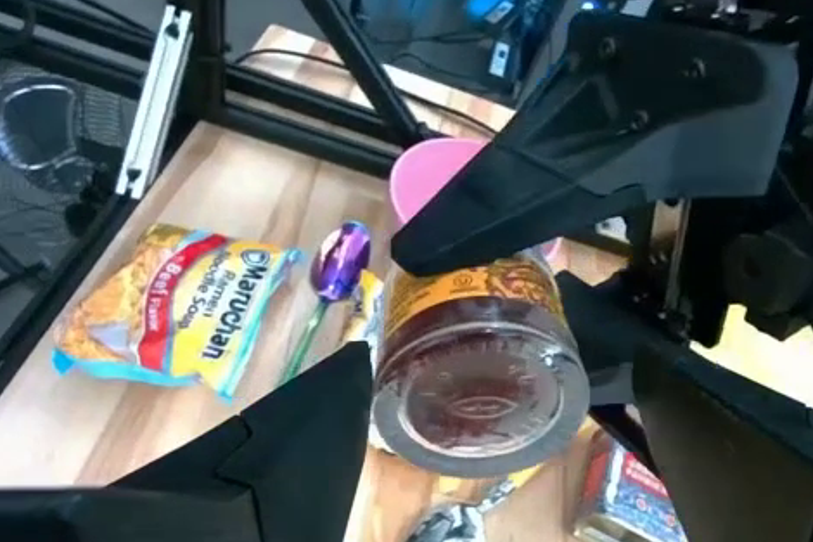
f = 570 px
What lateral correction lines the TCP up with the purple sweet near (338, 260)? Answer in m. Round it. left: 0.11
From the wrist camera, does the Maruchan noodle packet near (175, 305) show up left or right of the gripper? left
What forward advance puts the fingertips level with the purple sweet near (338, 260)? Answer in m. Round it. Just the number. 0.32
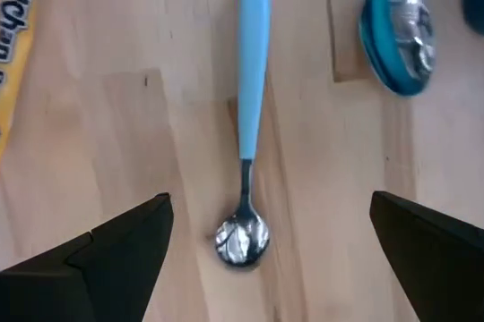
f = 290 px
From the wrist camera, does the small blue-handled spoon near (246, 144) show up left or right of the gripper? left
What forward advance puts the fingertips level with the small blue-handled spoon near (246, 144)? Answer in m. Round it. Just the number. 0.05
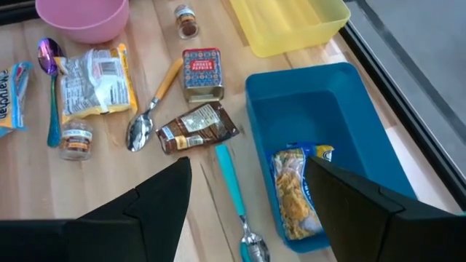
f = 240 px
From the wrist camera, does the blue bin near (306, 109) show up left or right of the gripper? right
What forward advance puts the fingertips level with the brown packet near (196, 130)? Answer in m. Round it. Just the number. 0.26
